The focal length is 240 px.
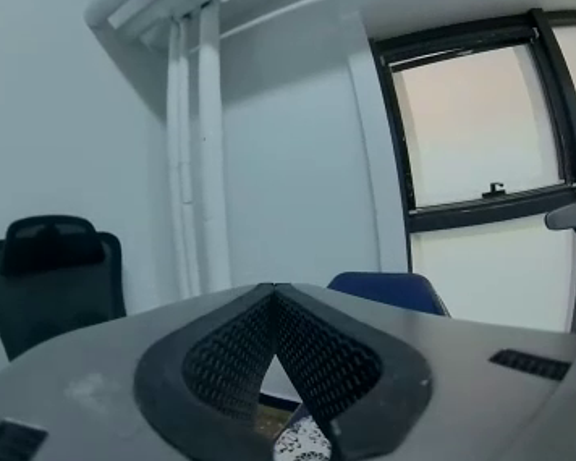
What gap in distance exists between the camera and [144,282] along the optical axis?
0.988 metres

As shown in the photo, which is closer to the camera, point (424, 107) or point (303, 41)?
point (303, 41)

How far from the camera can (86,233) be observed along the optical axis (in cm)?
65.1

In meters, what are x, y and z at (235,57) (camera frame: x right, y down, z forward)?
(-0.231, -0.766, 0.892)

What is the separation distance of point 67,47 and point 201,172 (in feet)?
2.441

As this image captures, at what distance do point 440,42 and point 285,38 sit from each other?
0.722 m

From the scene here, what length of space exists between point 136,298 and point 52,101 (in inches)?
33.26

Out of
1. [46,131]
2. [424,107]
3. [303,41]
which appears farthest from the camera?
[424,107]

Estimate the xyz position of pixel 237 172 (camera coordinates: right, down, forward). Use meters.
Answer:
(-0.212, -0.239, 0.982)

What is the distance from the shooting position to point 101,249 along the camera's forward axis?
0.705 m

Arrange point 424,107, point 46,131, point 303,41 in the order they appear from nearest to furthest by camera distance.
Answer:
point 46,131 → point 303,41 → point 424,107

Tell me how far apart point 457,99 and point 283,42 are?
81.8 cm

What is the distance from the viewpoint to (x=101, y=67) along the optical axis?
0.685 m

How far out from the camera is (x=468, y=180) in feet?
3.115

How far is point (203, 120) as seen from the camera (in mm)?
762

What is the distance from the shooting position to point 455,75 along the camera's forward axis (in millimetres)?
855

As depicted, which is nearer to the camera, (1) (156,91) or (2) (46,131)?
(2) (46,131)

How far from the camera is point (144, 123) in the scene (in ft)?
3.053

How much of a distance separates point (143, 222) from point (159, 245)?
0.135 m

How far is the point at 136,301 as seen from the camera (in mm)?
950

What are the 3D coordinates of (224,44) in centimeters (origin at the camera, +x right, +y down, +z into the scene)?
(-29.5, -86.0, 89.8)

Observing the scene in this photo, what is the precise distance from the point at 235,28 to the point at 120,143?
0.752m

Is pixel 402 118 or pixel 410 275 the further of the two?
pixel 402 118
